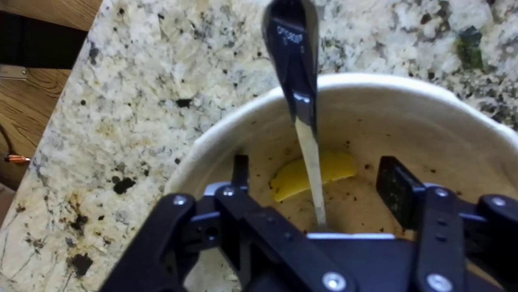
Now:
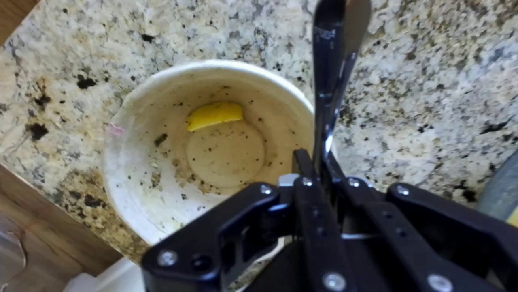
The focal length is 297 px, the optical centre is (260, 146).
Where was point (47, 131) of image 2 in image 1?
[91, 262]
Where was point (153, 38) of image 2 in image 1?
[190, 100]
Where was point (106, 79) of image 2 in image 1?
[145, 173]
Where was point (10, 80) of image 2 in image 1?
[40, 208]
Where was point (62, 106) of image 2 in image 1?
[102, 223]
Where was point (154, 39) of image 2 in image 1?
[192, 101]
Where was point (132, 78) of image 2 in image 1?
[176, 161]
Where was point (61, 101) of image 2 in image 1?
[100, 217]
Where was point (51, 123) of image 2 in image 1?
[94, 250]
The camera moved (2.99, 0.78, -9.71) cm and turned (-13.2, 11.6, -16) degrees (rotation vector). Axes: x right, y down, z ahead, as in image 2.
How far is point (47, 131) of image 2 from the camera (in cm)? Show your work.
In image 1: (91, 262)
Lens distortion: small
Without the rotation = (91, 262) rotated by (13.2, -11.6, 16) degrees = (-9, 137)
Shift in x = -9 − 47 = -56 px
Pixels from centre = -9 − 260 = -269 px
Depth = (focal length × move right − pixels from centre × move ahead) ÷ shift = (297 × 2.99 − (-269) × (-9.71)) ÷ (-56) = (888.03 − 2611.99) ÷ (-56) = -1723.96 ÷ (-56) = 30.8 cm
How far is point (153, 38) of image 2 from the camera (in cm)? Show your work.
In image 1: (190, 100)
Lens distortion: small
Without the rotation = (190, 100) rotated by (13.2, -11.6, 16) degrees = (143, -9)
Shift in y = -9 − 38 = -47 px
Pixels from centre = -9 − 146 = -155 px
Depth = (focal length × move down − pixels from centre × move ahead) ÷ shift = (297 × 0.78 − (-155) × (-9.71)) ÷ (-47) = (231.66 − 1505.05) ÷ (-47) = -1273.39 ÷ (-47) = 27.1 cm
